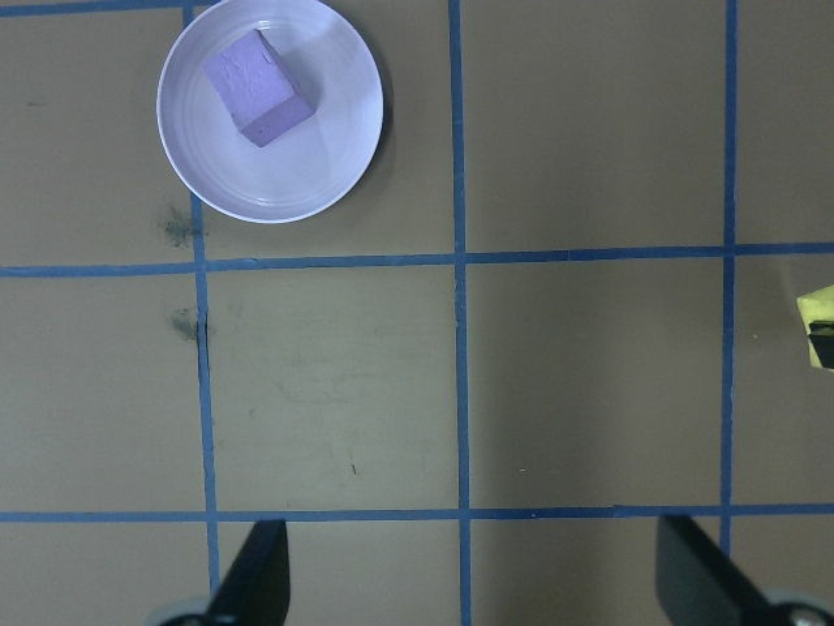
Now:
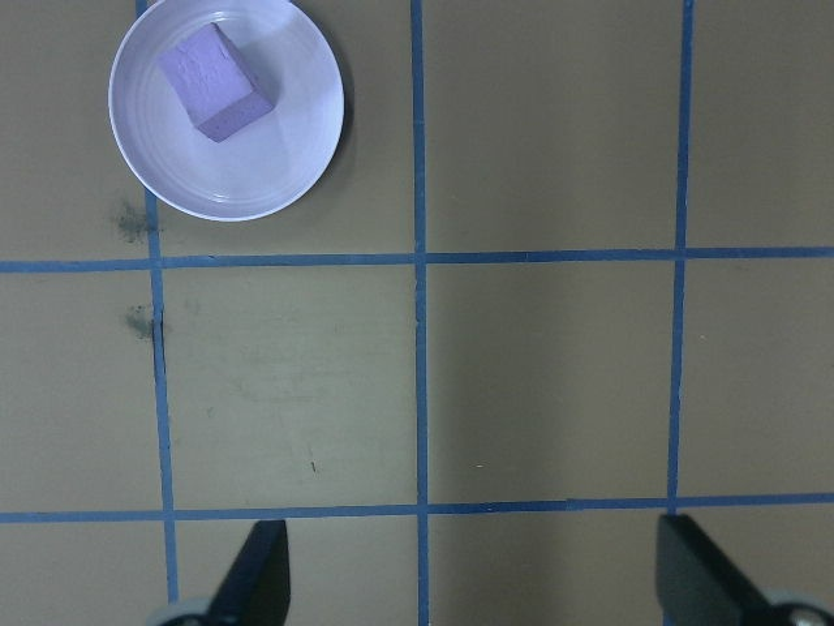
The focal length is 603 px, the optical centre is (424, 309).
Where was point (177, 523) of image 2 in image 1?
[220, 525]
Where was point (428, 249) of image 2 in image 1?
[467, 249]
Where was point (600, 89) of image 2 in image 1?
[642, 84]
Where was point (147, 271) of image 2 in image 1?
[192, 275]
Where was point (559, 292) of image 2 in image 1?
[603, 291]
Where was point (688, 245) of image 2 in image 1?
[738, 242]
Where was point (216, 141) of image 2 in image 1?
[259, 145]
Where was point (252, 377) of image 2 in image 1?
[293, 379]
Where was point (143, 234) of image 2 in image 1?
[189, 237]
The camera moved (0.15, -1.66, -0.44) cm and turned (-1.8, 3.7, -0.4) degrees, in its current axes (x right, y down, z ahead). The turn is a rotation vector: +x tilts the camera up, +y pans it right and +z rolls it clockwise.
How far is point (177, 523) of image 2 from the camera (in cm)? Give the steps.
Match in image 1: (220, 525)
Lens distortion: small
Without the rotation = (220, 525) rotated by (1.8, -3.7, 0.4) degrees = (177, 507)
Parallax in y = 507 - 523 = -16 px
Pixels from centre = 507 - 309 = 198 px
Depth = (focal length * move down - pixels from centre * move ahead) / parallax = (603 * (-1.66) - 198 * (-0.44)) / (-16) = (-1000.98 - (-87.12)) / (-16) = -913.86 / (-16) = 57.1 cm
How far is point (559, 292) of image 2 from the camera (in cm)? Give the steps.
Match in image 1: (603, 291)
Lens distortion: small
Without the rotation = (603, 291) rotated by (1.8, -3.7, 0.4) degrees = (562, 274)
Parallax in y = 274 - 292 = -18 px
Pixels from centre = 274 - 309 = -35 px
Depth = (focal length * move down - pixels from centre * move ahead) / parallax = (603 * (-1.66) - (-35) * (-0.44)) / (-18) = (-1000.98 - 15.4) / (-18) = -1016.38 / (-18) = 56.5 cm
